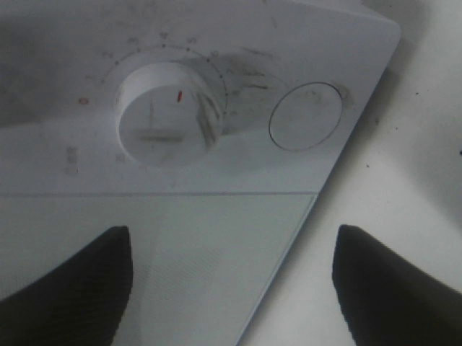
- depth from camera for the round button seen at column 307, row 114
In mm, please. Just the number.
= 158
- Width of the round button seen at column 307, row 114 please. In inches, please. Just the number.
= 1.4
